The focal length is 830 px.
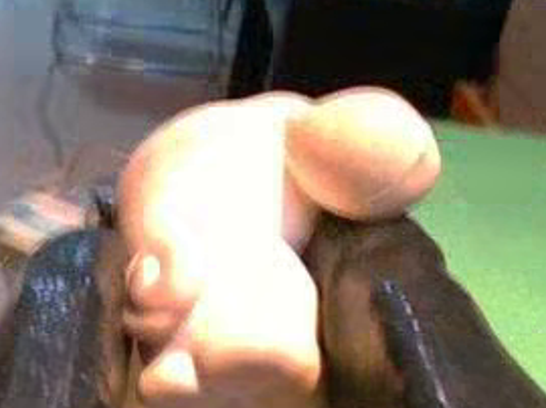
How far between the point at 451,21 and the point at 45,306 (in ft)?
3.175

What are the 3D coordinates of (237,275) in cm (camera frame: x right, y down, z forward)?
(-0.4, 0.7, 8.5)

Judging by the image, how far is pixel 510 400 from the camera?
66 millimetres

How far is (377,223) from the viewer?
0.096m

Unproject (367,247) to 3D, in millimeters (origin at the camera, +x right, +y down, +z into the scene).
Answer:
(10, 5, 89)

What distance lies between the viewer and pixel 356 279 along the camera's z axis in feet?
0.272

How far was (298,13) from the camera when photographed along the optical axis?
0.972 metres

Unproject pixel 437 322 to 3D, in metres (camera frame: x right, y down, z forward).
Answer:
(0.014, 0.010, 0.074)

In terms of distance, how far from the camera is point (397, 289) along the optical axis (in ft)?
0.259

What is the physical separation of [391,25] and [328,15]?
0.247 feet

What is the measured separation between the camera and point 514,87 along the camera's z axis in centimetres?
90.9

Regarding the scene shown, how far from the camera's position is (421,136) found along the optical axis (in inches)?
4.18

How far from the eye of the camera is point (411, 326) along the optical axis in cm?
7.3

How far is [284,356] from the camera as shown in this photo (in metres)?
0.080
